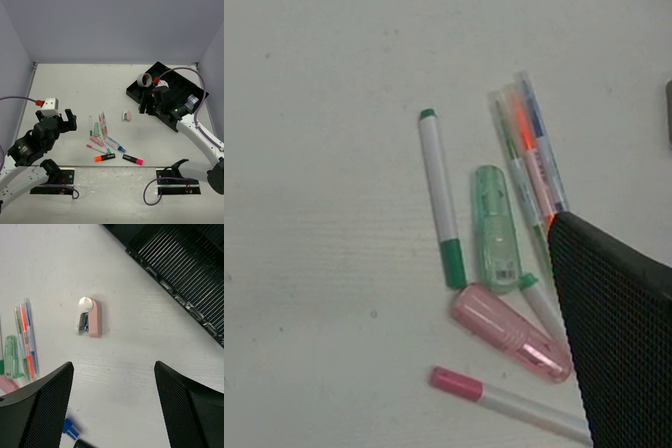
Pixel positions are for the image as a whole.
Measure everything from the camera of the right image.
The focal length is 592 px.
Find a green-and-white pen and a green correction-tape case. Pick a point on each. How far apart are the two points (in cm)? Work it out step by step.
Green-and-white pen: at (439, 197), depth ≈ 39.5 cm
Green correction-tape case: at (495, 227), depth ≈ 38.7 cm
Gap in the image plane ≈ 4.1 cm
Depth gap = 39.5 - 38.7 = 0.8 cm
Distance = √(gap in the image plane² + depth gap²) = √(4.1² + 0.8²) = 4.2 cm
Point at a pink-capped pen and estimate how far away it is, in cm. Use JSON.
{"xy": [510, 400], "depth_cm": 36.0}
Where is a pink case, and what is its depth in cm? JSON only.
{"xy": [510, 332], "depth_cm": 36.8}
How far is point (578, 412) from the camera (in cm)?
37.0
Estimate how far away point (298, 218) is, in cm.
37.9
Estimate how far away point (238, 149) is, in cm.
38.7
